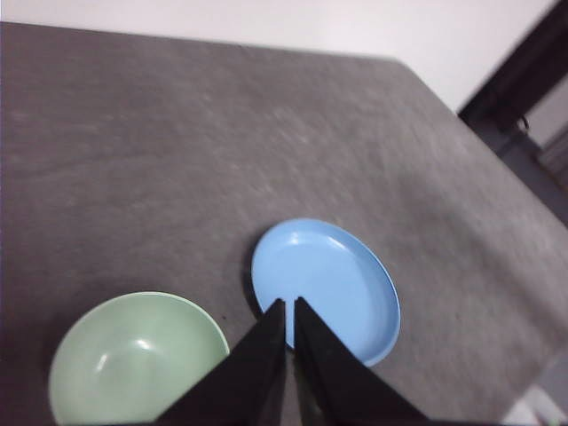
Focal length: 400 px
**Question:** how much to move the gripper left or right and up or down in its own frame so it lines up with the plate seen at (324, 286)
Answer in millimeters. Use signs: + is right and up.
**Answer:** (42, -196)

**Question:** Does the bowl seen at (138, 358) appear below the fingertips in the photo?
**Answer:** yes

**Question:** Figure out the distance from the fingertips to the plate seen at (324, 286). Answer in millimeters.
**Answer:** 398

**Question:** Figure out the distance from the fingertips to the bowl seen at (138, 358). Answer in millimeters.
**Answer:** 306

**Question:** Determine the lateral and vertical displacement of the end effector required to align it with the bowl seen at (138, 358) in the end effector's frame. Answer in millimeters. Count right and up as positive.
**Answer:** (-142, -185)

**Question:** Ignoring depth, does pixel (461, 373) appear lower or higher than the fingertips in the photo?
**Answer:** lower

